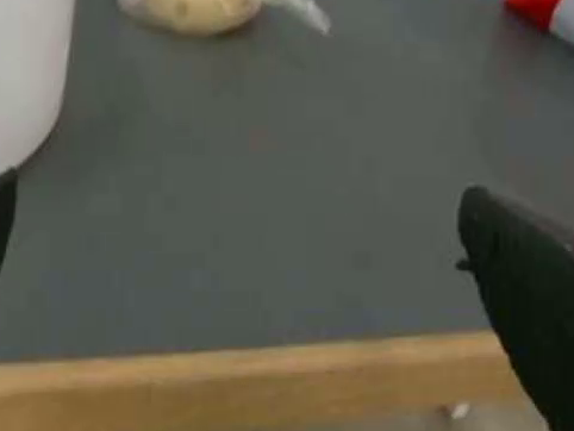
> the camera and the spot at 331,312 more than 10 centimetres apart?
yes
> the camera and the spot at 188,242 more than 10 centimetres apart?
yes
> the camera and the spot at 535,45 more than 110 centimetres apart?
no
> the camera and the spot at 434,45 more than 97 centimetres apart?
no
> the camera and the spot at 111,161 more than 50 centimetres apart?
no
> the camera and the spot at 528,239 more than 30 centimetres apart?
no
